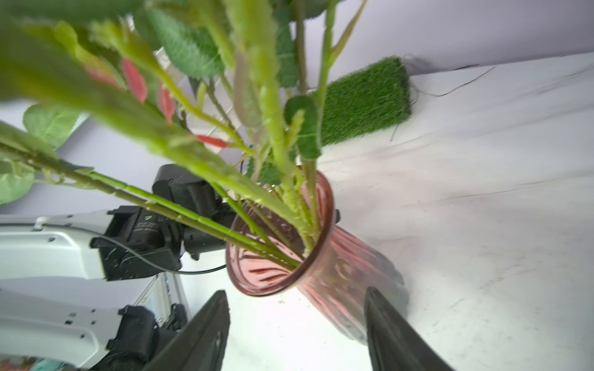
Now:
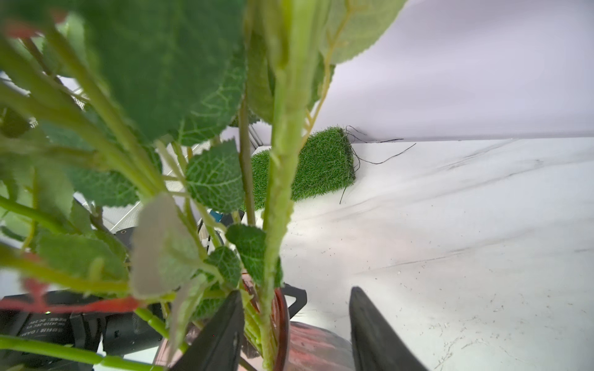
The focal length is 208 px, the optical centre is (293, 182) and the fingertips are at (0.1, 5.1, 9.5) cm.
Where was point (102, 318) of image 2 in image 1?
[180, 226]
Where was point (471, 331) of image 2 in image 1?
[532, 260]
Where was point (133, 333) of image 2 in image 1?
[203, 237]
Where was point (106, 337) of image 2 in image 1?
[185, 239]
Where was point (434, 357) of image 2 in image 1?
[481, 279]
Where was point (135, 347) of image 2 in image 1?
[206, 247]
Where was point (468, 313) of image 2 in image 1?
[531, 244]
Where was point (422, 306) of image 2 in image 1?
[475, 236]
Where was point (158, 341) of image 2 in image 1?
[222, 245]
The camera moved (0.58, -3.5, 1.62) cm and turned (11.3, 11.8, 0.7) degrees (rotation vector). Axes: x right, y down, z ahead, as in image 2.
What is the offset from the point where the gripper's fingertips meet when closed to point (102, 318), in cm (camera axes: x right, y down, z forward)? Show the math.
Match in image 1: (180, 226)
Lens distortion: small, but non-square pixels can throw off triangulation
Depth ~ 20.0 cm
Right of the camera ~ -18.4 cm
Down from the camera ~ 12.3 cm
From the fingertips = (right, down, depth) - fingertips = (-18.4, 12.3, 20.0) - (0.1, 5.1, 9.5) = (-18.5, 7.2, 10.5) cm
If I closed now, would that point be between the fingertips? no
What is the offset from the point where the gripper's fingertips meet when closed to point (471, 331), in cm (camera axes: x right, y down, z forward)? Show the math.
Match in image 1: (532, 260)
Lens distortion: small, but non-square pixels can throw off triangulation
Depth ~ 23.2 cm
Right of the camera ~ 20.0 cm
Down from the camera ~ 15.6 cm
From the fingertips = (right, down, depth) - fingertips = (20.0, 15.6, 23.2) - (0.1, 5.1, 9.5) = (19.9, 10.5, 13.7) cm
If I closed now, would that point be between the fingertips? no
